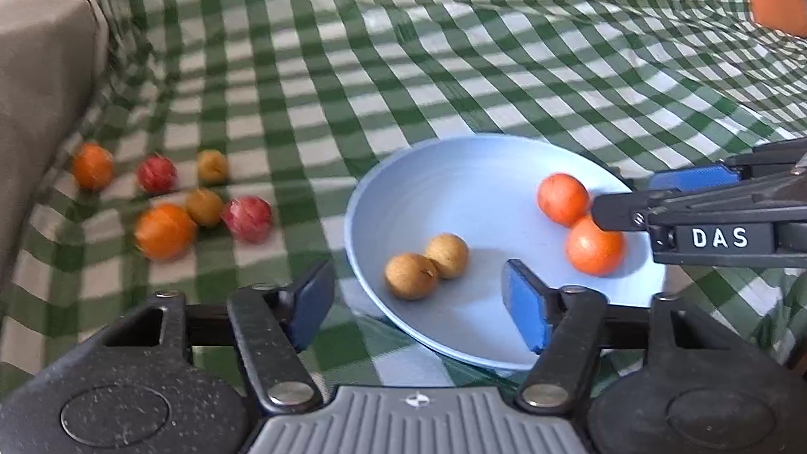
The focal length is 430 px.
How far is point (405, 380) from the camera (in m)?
0.193
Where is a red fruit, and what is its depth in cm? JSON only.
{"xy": [247, 215], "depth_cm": 25.2}
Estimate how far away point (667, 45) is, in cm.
54.3
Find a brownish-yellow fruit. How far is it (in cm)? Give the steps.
Pixel: (411, 275)
Opposite edges: (387, 283), (436, 269)
Span in pixels = sqrt((436 - 387)^2 + (283 - 269)^2) = 51 px
Actual span ≈ 2.7 cm
Distance = focal length * actual span / span in pixels = 430 * 2.7 / 51 = 22.8 cm
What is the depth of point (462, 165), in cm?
32.4
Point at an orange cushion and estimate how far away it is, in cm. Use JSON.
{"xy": [776, 2], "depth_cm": 81.7}
